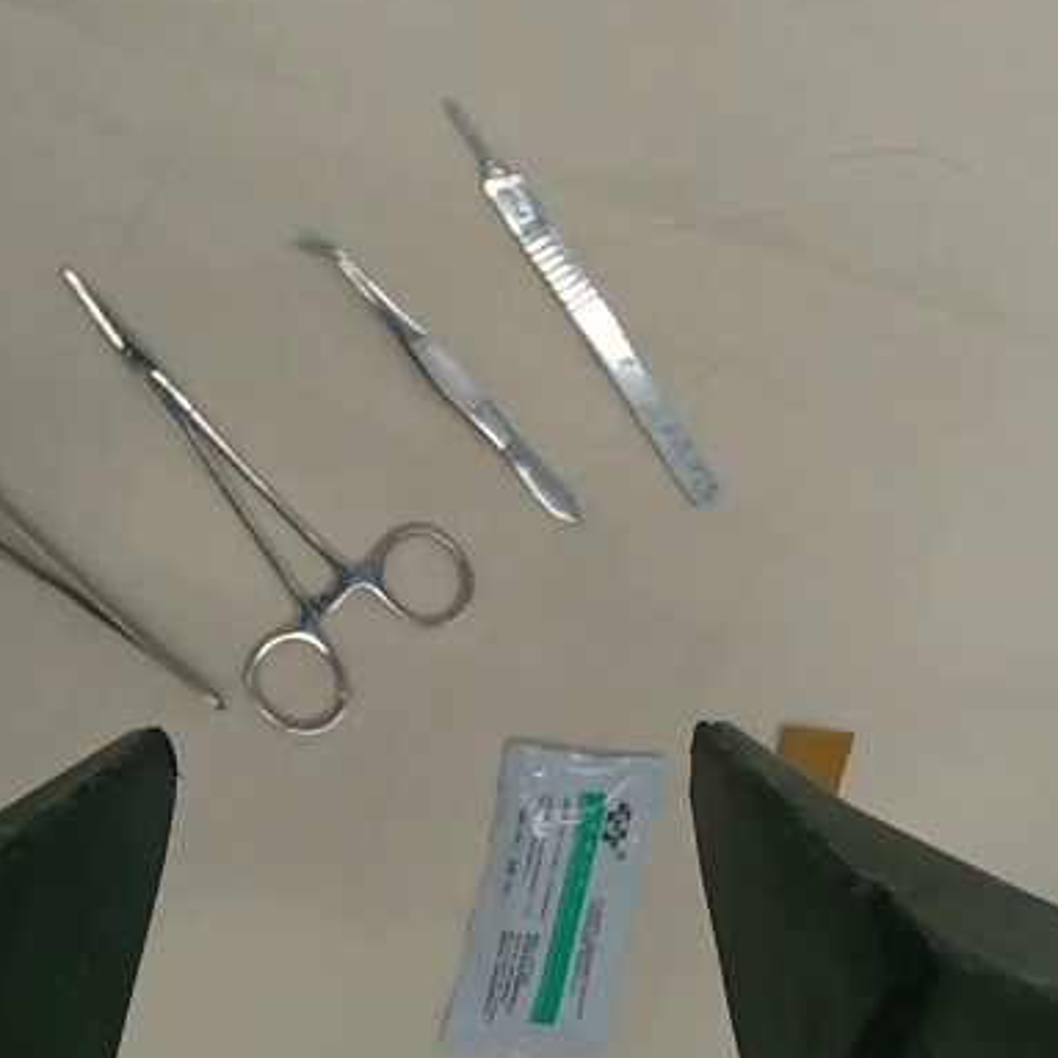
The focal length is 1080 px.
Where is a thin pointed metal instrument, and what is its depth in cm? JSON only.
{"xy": [520, 211], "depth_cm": 27.1}
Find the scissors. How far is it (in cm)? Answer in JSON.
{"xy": [354, 575], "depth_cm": 27.7}
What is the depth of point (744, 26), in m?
0.28
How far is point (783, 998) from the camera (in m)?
0.11
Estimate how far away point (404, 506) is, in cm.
27.7
